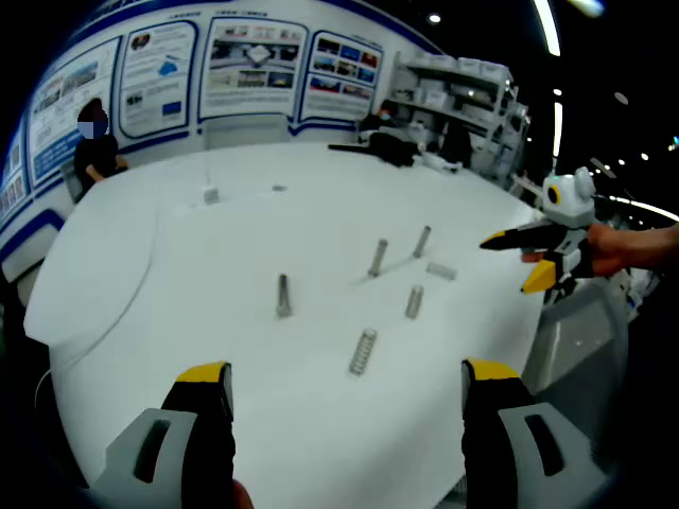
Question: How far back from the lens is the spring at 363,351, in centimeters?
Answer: 22.2

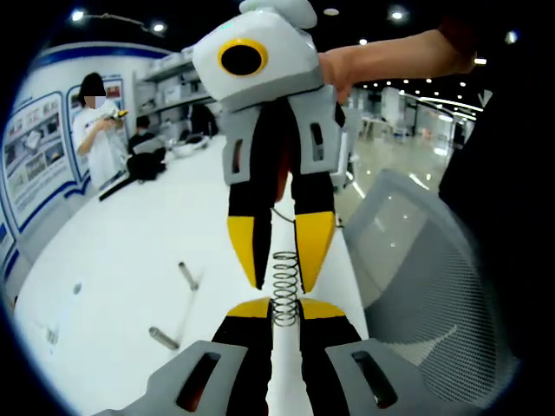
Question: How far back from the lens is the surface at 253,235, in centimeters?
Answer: 10.7

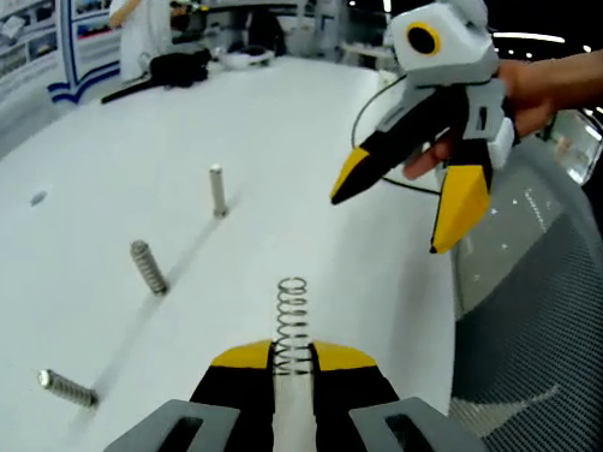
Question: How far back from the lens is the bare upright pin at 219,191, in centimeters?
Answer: 24.7

